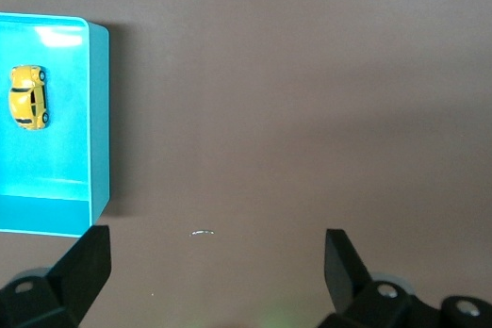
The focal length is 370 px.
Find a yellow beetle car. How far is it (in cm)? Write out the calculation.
Position in the image: (27, 106)
Endpoints: (25, 65), (30, 129)
Apparent span = sqrt((30 - 25)**2 + (129 - 65)**2) = 64 px
Real span ~ 10.2 cm
Depth = focal length * real span / apparent span = 370 * 10.2 / 64 = 59.0 cm
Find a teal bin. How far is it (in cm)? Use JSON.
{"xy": [8, 177], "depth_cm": 63.2}
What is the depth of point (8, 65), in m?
0.594
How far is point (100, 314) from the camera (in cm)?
68.6
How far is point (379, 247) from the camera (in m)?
0.656
